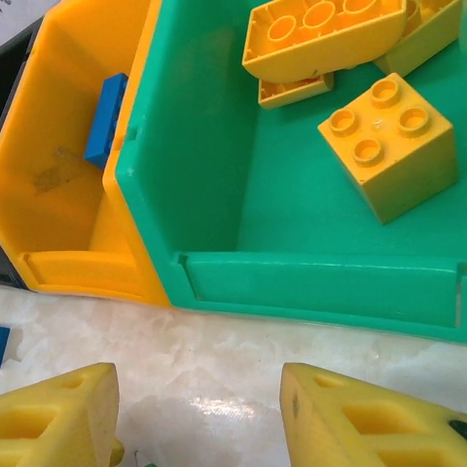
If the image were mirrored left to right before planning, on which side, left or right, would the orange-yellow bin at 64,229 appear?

right

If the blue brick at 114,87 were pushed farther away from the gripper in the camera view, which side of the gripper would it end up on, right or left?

left

